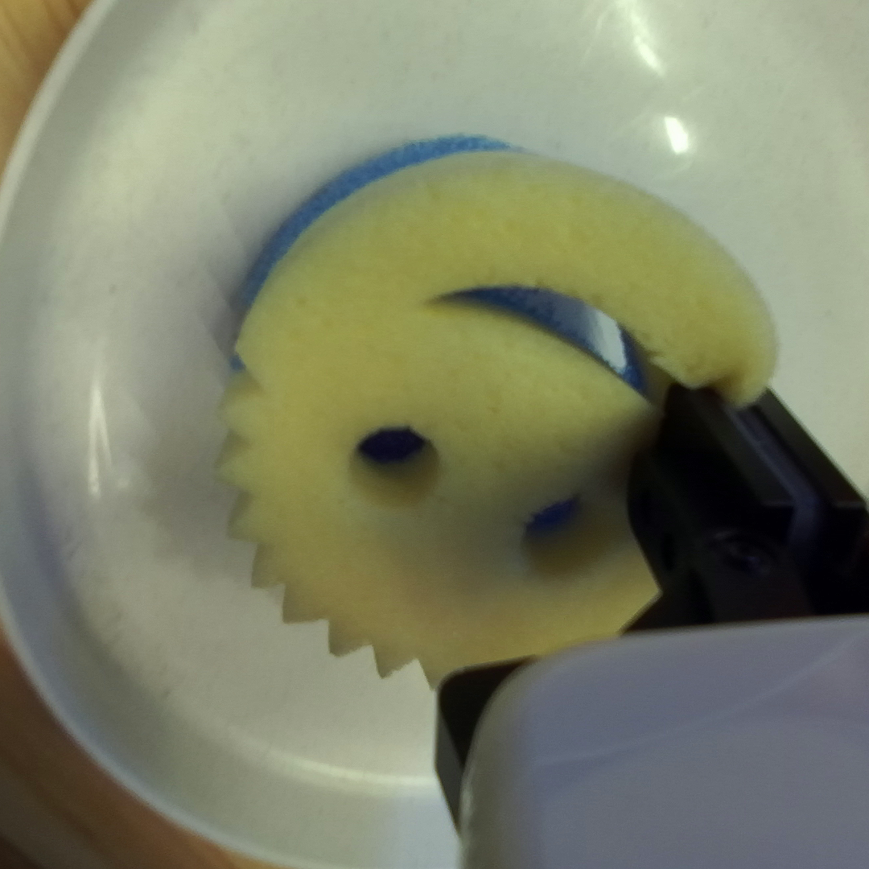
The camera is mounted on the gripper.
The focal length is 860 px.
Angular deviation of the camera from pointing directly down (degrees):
31°
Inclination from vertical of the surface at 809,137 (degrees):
89°
